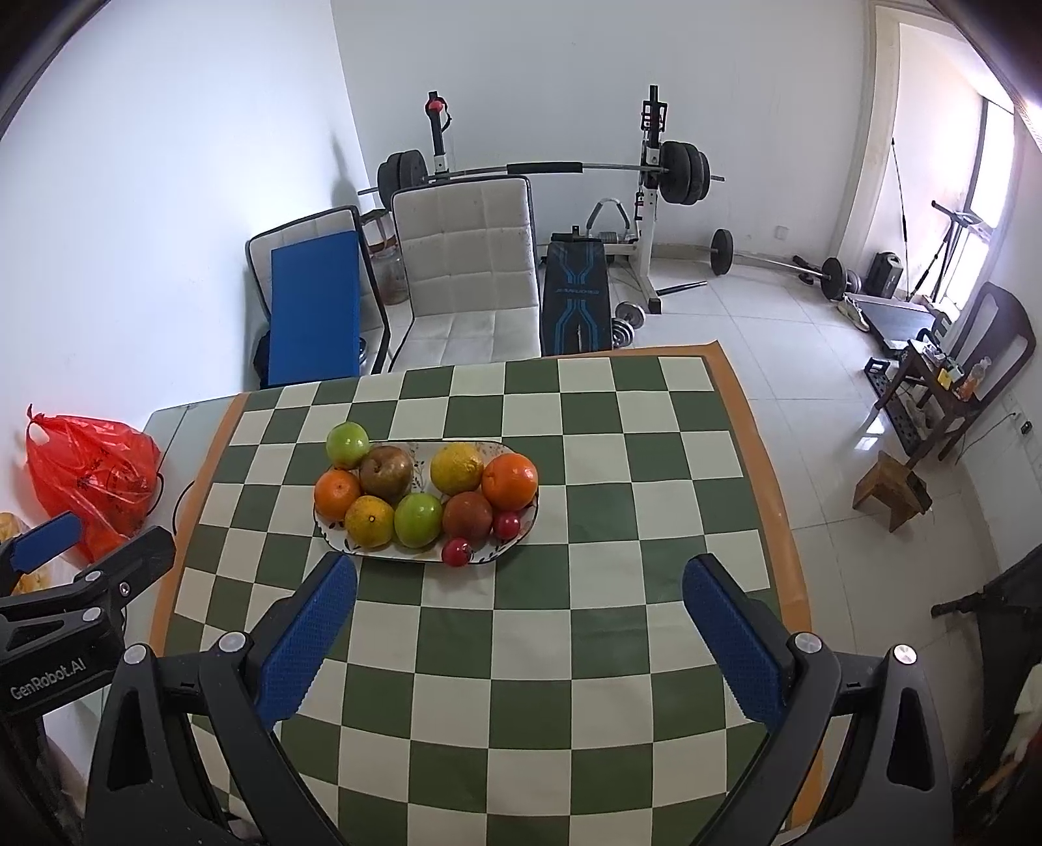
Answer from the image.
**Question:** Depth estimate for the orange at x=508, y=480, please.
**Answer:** Maybe 42.0cm.

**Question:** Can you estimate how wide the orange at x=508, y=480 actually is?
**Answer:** Maybe 5.9cm.

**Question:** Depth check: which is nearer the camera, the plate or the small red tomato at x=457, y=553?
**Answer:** The small red tomato is nearer the lens.

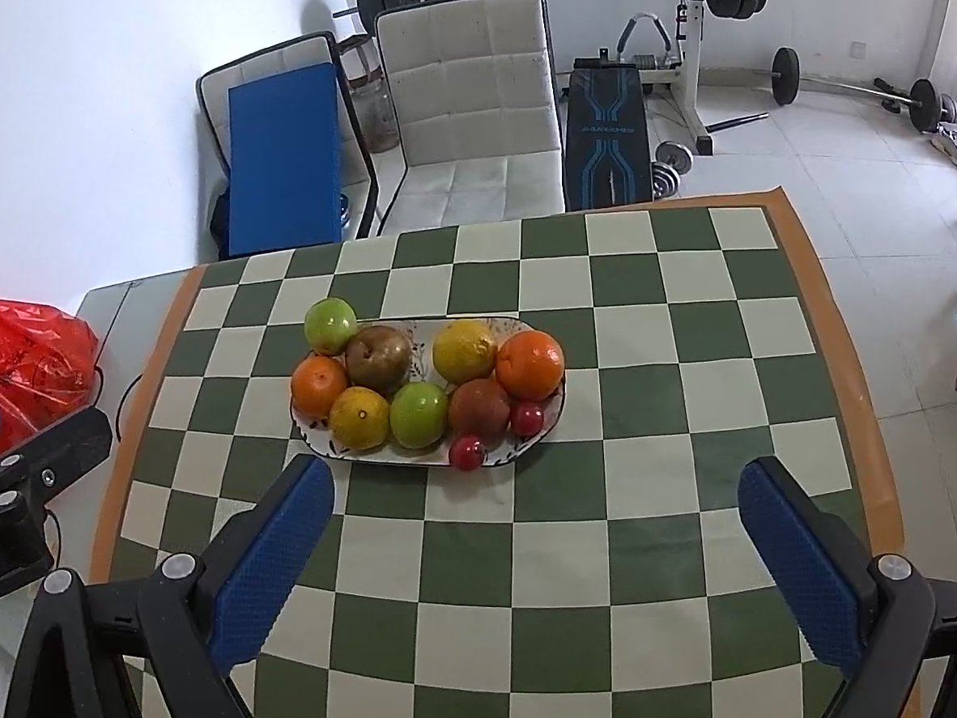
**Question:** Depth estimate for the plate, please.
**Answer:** Maybe 51.1cm.

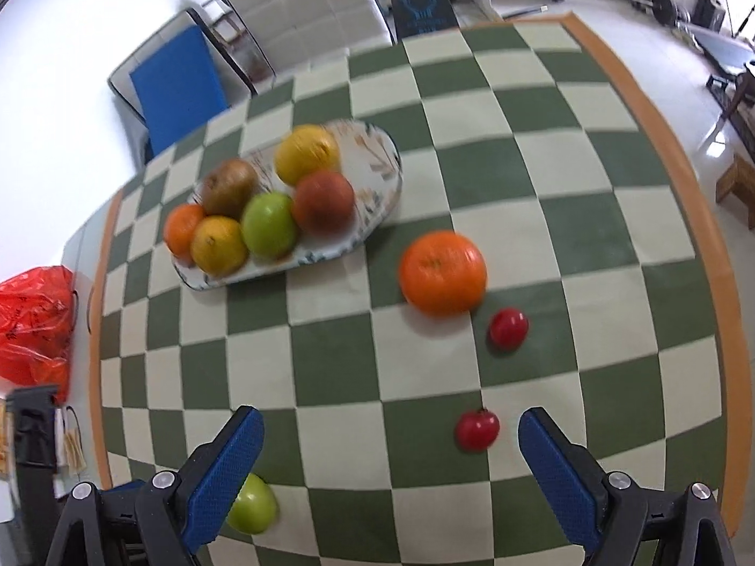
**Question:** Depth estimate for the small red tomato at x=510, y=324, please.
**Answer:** Maybe 22.6cm.

